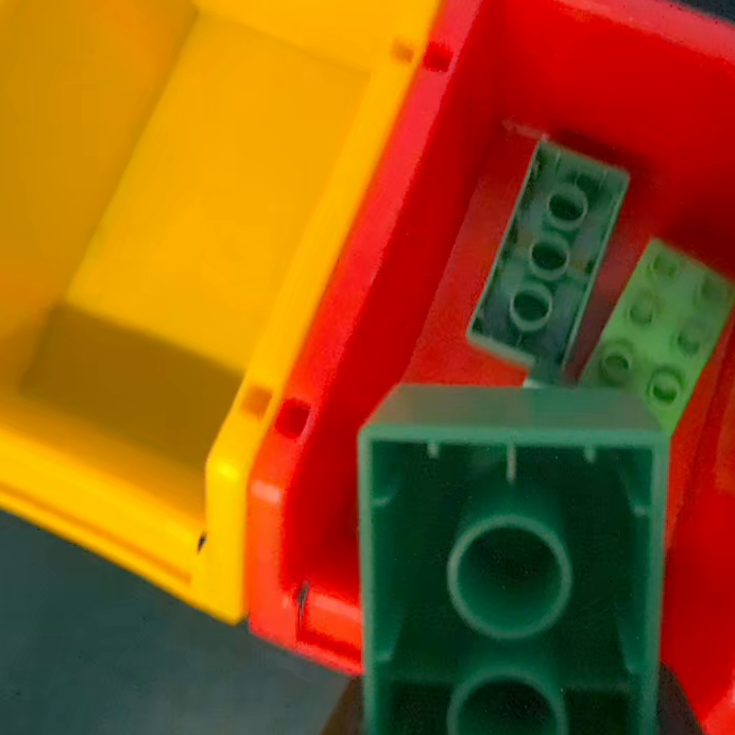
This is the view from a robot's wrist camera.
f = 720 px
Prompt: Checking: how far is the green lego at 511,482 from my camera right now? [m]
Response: roughly 0.072 metres

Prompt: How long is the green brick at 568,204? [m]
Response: roughly 0.063 metres

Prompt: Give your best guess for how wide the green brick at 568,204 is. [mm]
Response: roughly 30 millimetres

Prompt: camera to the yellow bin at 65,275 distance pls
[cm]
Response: roughly 23.9 centimetres

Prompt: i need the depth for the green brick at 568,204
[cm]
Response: roughly 22.7 centimetres

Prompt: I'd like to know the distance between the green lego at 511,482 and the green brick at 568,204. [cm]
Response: roughly 16.3 centimetres

